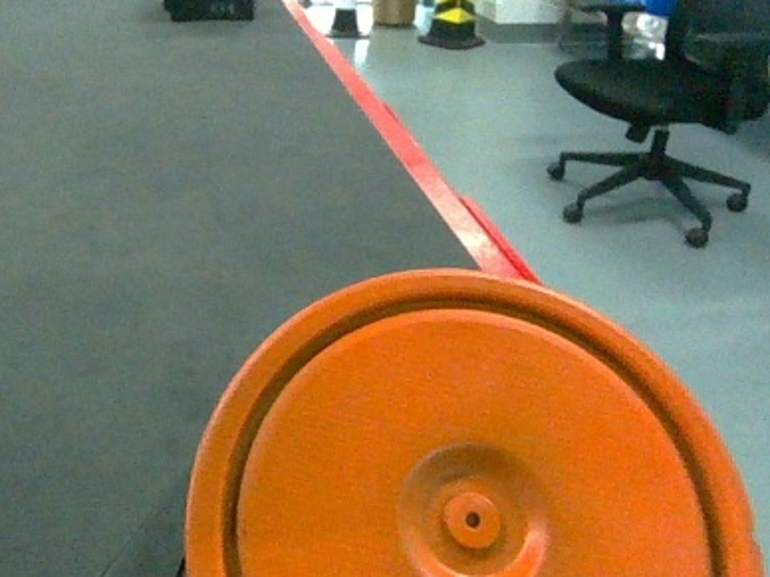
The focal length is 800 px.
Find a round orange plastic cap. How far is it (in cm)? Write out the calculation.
Location: (471, 540)
Opposite edges: (187, 511), (749, 511)
Span in the image = 749 - 187 = 562 px
Real span: about 4.6 cm
Distance from the camera = focal length * real span / span in the image = 800 * 4.6 / 562 = 6.5 cm
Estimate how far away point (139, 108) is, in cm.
91.1
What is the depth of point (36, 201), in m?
0.690
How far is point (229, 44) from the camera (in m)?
1.169
